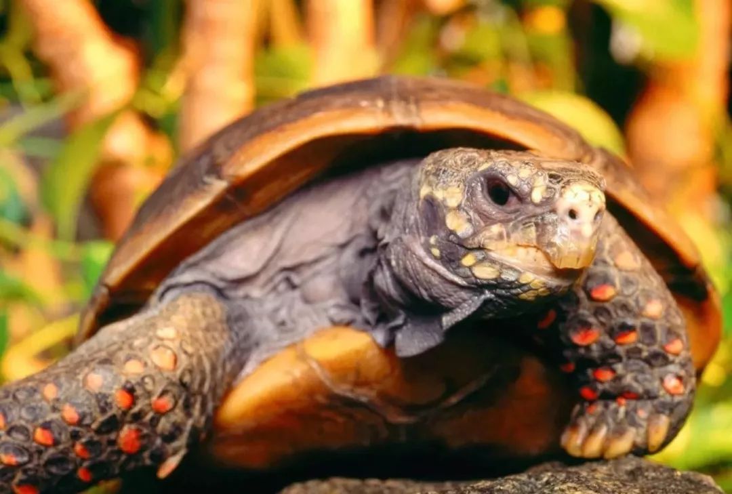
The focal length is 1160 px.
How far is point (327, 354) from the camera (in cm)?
37.3
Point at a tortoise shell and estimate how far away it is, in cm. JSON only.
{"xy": [364, 142], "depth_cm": 39.2}
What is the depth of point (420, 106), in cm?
38.0
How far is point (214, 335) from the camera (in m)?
0.378
